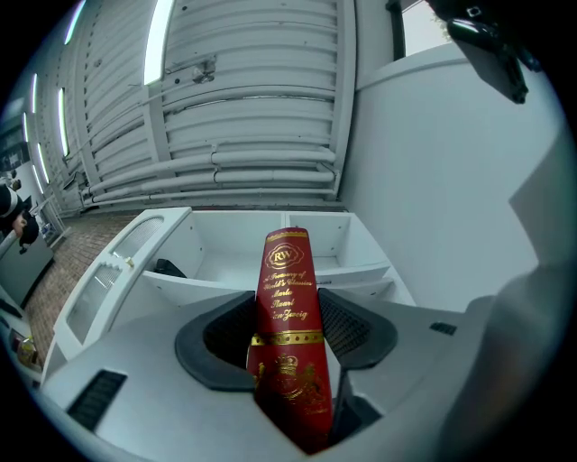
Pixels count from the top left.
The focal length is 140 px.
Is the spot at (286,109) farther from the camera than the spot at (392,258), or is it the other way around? The spot at (286,109)
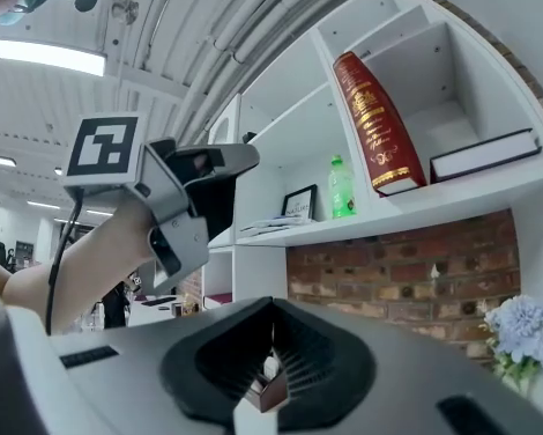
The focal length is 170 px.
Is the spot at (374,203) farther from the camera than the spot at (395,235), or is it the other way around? The spot at (395,235)
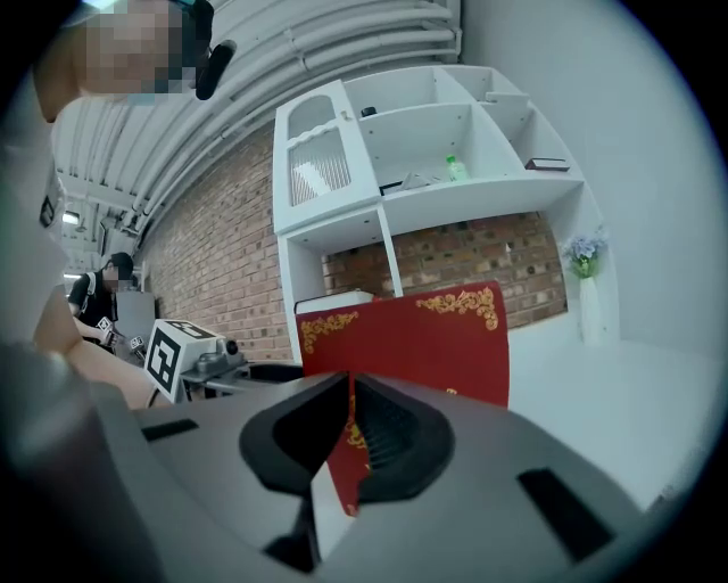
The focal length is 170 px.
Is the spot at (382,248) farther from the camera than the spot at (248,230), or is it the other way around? The spot at (248,230)
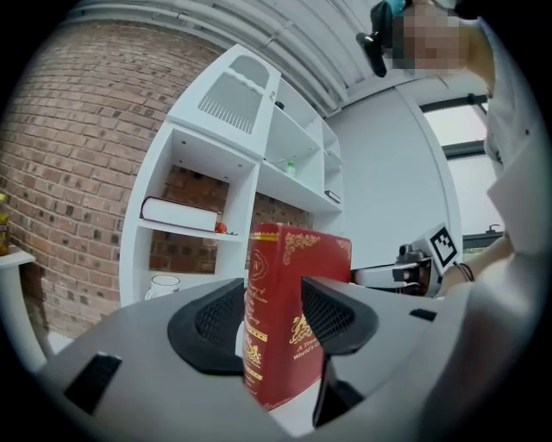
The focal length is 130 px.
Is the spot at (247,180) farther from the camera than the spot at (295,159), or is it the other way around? The spot at (295,159)
